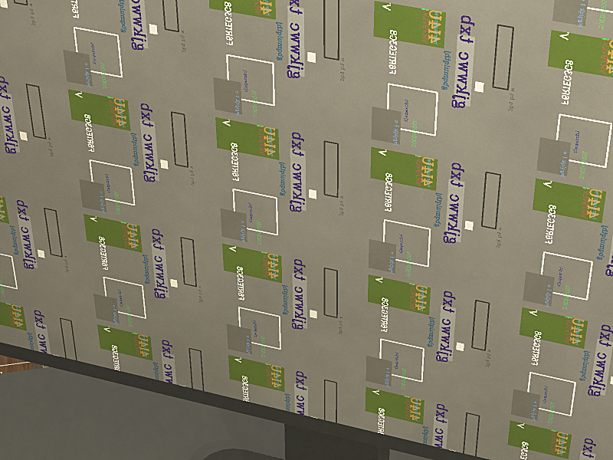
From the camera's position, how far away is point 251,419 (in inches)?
41.30

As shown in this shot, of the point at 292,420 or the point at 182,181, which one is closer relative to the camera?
the point at 182,181

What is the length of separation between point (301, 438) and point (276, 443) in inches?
6.44

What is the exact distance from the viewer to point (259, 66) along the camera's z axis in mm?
710

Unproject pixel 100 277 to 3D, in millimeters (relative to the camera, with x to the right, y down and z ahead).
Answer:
(-111, 26, 831)

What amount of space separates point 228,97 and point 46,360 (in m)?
0.240

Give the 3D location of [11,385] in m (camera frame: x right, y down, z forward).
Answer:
(-0.206, 0.108, 1.077)

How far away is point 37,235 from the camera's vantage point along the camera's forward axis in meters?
0.827

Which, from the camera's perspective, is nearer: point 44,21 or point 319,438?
point 44,21

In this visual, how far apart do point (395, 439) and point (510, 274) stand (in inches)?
5.60

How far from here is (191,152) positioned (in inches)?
29.75

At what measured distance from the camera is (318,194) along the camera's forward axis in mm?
745

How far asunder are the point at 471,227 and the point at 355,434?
0.550 feet

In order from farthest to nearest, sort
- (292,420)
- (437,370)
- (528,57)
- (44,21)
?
(292,420), (437,370), (44,21), (528,57)

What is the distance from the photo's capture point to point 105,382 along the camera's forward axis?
1.079m

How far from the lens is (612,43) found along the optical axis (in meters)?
0.643

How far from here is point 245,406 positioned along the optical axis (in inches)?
33.69

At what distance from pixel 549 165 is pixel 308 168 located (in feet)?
0.385

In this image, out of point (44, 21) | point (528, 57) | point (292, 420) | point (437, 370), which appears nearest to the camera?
point (528, 57)

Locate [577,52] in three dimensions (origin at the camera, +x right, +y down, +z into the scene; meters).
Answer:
(0.114, -0.075, 0.651)

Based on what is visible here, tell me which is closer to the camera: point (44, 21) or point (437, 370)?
point (44, 21)

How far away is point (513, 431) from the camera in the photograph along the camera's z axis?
798mm

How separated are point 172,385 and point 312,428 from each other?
83mm
